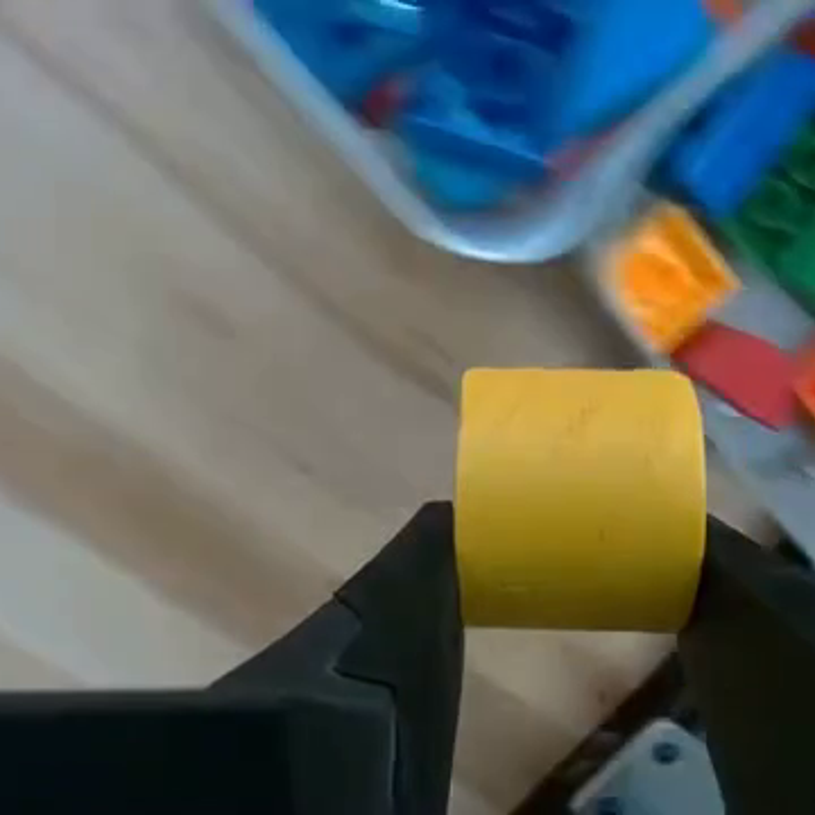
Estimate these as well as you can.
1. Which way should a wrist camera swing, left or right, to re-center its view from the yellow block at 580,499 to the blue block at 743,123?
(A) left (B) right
B
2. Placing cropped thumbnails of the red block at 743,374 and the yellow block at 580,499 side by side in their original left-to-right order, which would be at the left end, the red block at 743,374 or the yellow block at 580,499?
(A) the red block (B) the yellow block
B
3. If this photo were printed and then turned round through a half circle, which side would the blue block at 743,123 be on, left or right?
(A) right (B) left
B
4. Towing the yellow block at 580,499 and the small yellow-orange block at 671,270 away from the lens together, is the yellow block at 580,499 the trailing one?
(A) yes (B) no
A
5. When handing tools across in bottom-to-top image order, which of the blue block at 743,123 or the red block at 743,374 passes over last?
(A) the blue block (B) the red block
A
